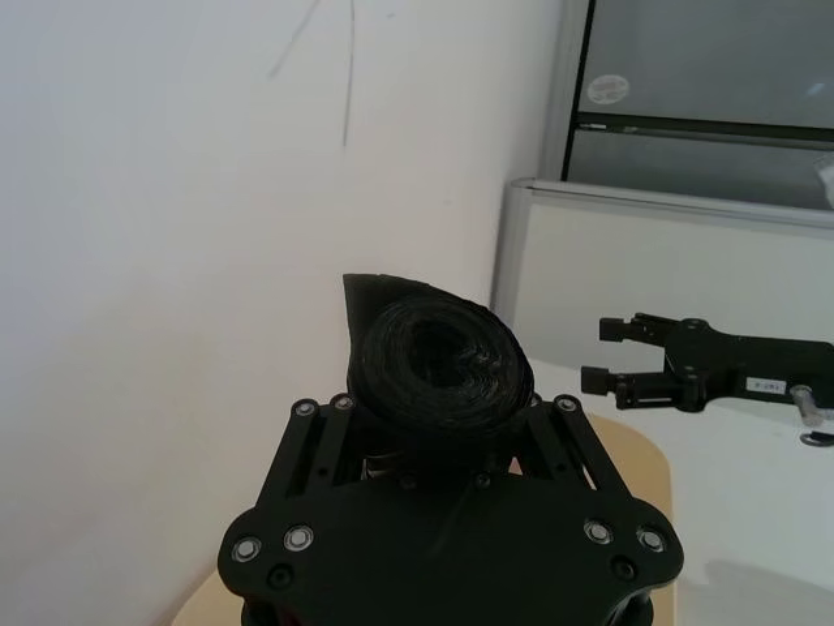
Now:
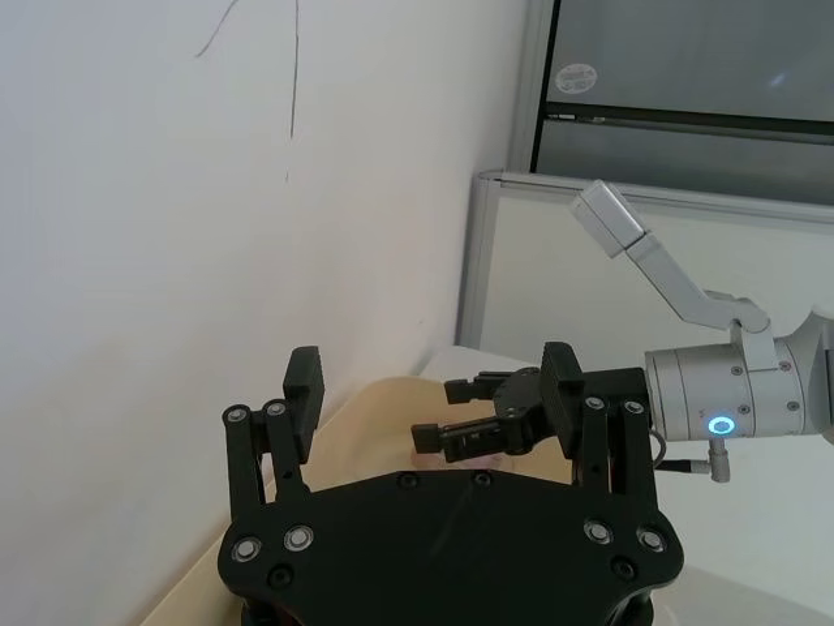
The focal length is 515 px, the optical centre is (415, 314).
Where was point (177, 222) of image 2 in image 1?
[247, 226]
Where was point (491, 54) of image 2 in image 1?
[525, 67]
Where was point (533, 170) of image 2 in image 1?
[564, 178]
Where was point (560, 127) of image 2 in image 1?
[592, 136]
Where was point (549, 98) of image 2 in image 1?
[581, 108]
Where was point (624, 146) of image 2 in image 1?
[656, 155]
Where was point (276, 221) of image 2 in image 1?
[328, 225]
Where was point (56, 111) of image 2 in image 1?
[159, 131]
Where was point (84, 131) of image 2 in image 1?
[178, 147]
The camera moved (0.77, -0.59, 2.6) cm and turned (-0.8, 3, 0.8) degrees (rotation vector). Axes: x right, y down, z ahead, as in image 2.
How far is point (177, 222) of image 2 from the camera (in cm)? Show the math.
Match in image 1: (247, 226)
Lens distortion: small
With the camera's turn undone = (247, 226) rotated by (0.8, -3, -0.8) degrees = (215, 219)
Disparity in x = 215 − 177 = 38 px
Pixels from centre = 215 − 415 = -200 px
Depth = (focal length × move right − pixels from centre × move ahead) ÷ disparity = (515 × 0.77 − (-200) × 2.6) ÷ 38 = (396.55 − (-520)) ÷ 38 = 916.55 ÷ 38 = 24.1 cm
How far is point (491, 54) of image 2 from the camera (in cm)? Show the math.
Match in image 1: (525, 67)
Lens distortion: small
With the camera's turn undone = (525, 67) rotated by (0.8, -3, -0.8) degrees = (494, 59)
Disparity in y = 59 − 54 = 5 px, too small to triangulate
Estimated depth ≈ 67.4 cm
